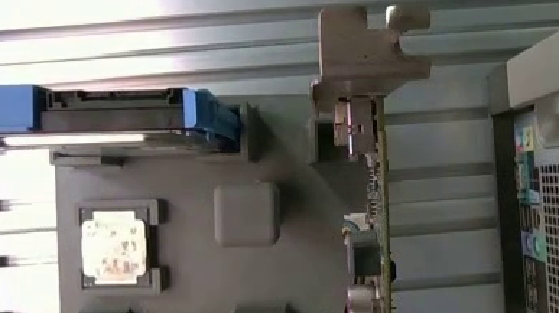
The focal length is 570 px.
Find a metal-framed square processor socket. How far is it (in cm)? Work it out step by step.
Position in the image: (116, 230)
Opposite edges: (119, 202), (121, 294)
Apparent size = sqrt((121 - 119)^2 + (294 - 202)^2) = 92 px
True size ≈ 6.3 cm
Depth = focal length * true size / apparent size = 570 * 6.3 / 92 = 39.0 cm
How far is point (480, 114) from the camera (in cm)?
40.5
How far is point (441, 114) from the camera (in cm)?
40.6
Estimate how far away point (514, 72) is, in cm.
33.8
